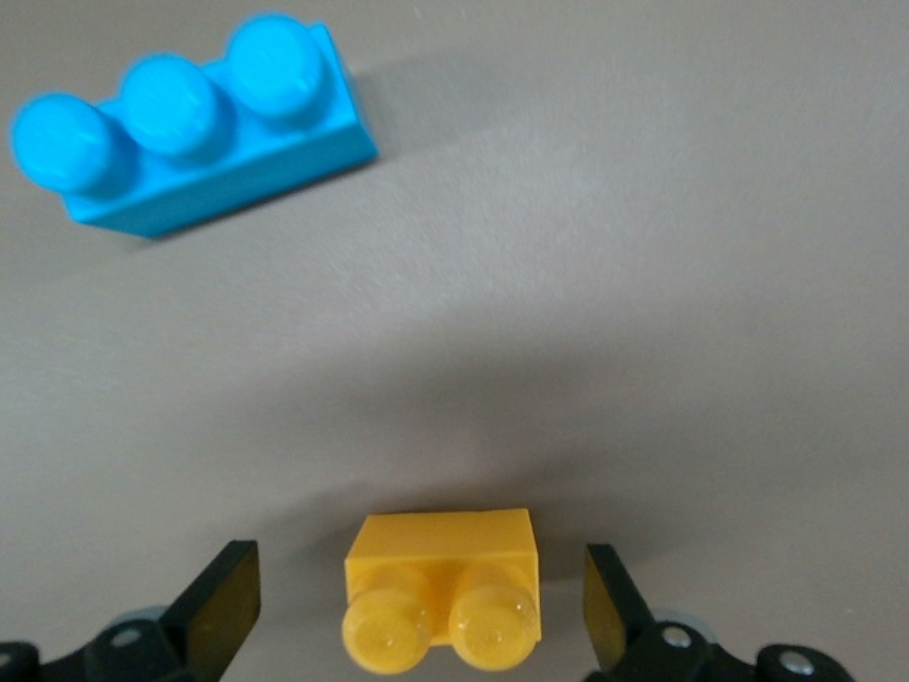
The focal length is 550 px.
What's the approach-axis offset to the yellow block @ (x=442, y=597) from the fingertips? Round it. Say it as you would aloud.
one centimetre
In the image from the wrist camera, what shift lines the gripper up on the yellow block @ (x=442, y=597)? Round it. Say it as you would aloud.
right by zero centimetres / down by two centimetres
